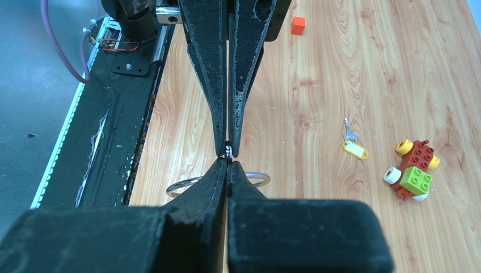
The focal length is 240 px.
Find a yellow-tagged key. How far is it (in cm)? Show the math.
Location: (353, 148)
Edges: (343, 143), (368, 156)
Span in the image = sqrt((368 - 343)^2 + (156 - 143)^2) = 28 px
Physical span ≈ 4.9 cm
Distance = focal length * physical span / span in the image = 240 * 4.9 / 28 = 42.0 cm
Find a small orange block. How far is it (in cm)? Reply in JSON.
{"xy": [298, 25], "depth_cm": 51.2}
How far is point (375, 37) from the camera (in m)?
0.545
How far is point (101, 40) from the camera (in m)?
0.478
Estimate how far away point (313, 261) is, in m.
0.030
